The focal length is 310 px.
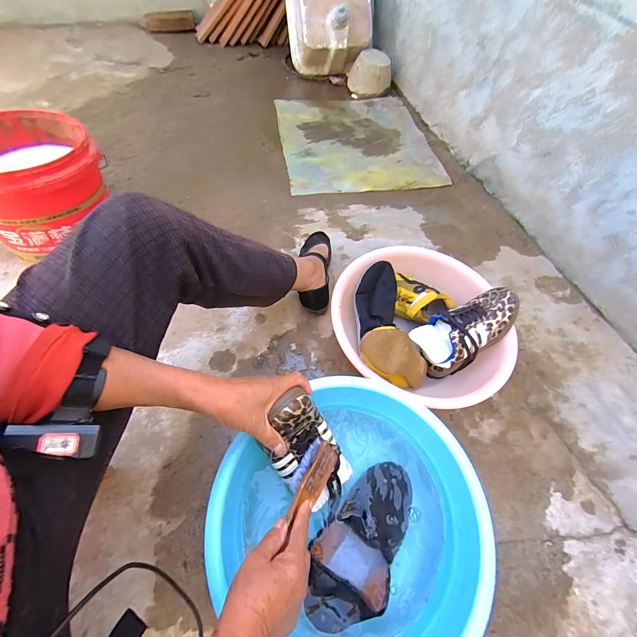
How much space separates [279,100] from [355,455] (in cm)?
144.3

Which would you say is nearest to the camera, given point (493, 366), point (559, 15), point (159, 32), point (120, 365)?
point (120, 365)

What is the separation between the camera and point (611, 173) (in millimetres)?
731

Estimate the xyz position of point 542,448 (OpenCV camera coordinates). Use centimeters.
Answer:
(44.6, 25.8, 62.2)

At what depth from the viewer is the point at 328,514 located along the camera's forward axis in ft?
1.586

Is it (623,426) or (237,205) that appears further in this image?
(237,205)

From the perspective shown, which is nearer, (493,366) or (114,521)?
(114,521)

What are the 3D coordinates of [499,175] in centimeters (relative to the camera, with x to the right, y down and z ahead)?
(59.3, -46.8, 102.6)

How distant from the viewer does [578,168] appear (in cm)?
79.7

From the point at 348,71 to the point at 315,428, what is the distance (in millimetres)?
1652

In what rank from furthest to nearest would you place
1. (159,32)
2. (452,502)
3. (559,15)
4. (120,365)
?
(159,32) → (559,15) → (452,502) → (120,365)

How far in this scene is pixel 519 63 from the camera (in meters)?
0.871

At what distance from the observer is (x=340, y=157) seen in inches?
45.27

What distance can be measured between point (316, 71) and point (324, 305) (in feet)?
4.306

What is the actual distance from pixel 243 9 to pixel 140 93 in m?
0.708

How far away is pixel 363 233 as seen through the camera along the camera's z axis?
0.934 meters

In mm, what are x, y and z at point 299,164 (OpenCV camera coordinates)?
(-68, -548, 1111)

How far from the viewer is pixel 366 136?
1241 millimetres

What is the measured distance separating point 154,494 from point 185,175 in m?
0.933

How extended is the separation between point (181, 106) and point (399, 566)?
5.303 feet

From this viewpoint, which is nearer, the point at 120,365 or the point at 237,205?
the point at 120,365

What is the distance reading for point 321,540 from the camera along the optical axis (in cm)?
45.8

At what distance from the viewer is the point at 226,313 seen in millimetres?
726
